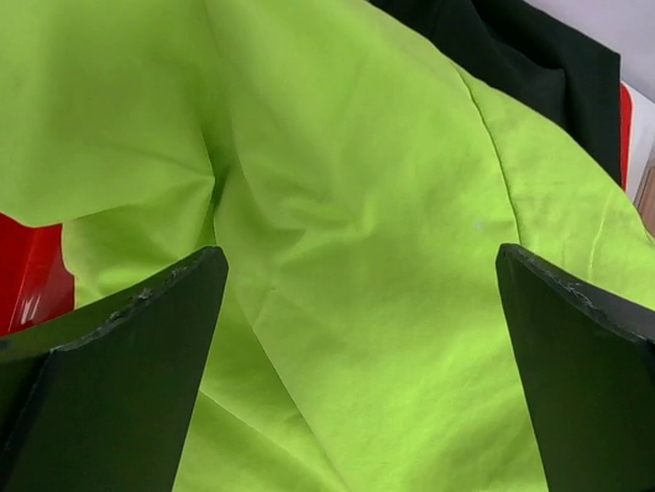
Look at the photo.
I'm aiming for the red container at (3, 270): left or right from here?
left

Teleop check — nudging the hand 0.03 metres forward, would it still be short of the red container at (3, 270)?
yes

